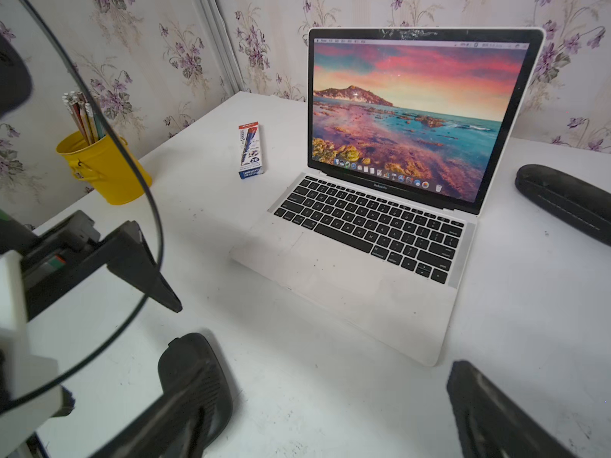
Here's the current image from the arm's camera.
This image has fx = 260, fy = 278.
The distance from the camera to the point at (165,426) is 2.7 inches.
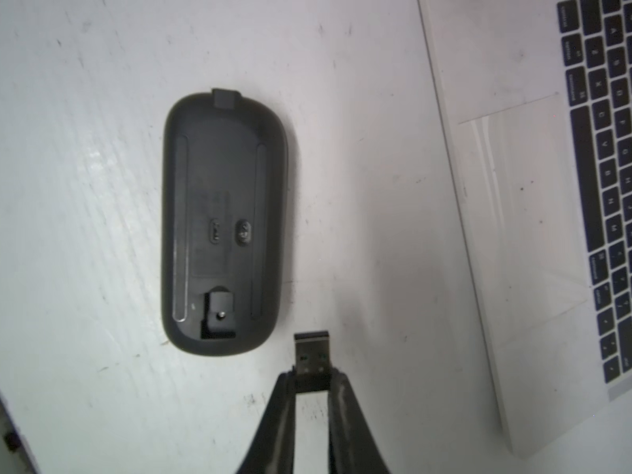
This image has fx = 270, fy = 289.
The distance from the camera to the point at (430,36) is 6.1 inches.
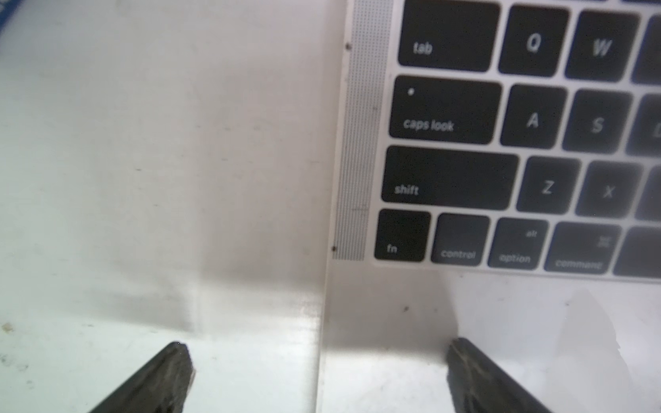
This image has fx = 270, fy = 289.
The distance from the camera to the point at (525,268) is 3.7 inches.
